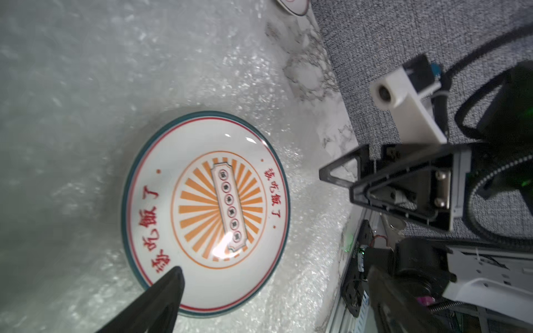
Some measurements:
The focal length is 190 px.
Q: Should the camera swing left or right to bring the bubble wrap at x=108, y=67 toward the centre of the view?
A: Left.
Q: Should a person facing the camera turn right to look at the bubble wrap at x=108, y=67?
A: Yes.
